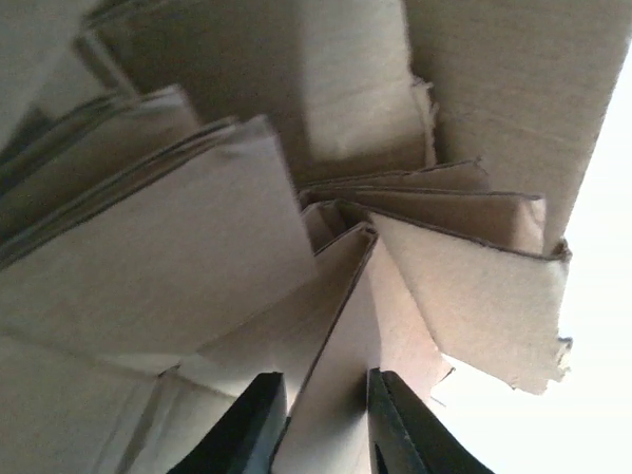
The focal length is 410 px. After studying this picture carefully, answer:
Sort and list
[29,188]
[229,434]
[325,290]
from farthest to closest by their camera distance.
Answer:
[325,290] > [229,434] > [29,188]

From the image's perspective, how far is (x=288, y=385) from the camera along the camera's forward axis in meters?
0.101

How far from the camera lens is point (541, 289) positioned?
7.0 centimetres

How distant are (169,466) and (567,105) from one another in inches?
4.24

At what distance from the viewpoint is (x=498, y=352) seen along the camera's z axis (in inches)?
4.03

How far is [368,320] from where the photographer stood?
87 mm

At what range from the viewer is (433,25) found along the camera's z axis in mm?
87

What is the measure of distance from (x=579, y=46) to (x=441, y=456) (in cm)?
7.1

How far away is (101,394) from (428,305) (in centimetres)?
7.1

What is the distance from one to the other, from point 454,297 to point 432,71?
52mm

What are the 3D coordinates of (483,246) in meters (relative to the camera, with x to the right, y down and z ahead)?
(0.029, 0.002, 0.070)

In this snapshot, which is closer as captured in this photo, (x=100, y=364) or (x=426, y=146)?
(x=100, y=364)

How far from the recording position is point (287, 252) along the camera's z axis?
6.7cm

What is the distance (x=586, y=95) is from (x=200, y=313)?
0.079 metres

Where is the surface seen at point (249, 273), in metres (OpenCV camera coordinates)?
(-0.011, 0.006, 0.066)

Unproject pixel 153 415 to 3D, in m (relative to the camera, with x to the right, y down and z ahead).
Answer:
(-0.031, 0.034, 0.078)

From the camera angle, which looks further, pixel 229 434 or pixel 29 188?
pixel 229 434

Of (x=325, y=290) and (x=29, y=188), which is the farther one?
(x=325, y=290)

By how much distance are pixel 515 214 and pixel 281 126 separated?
4.5 cm

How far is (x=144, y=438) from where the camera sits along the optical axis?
7.6 cm

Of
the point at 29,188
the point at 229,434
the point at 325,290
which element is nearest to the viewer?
the point at 29,188

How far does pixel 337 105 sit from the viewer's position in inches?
3.04

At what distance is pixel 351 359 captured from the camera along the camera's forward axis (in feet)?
0.282
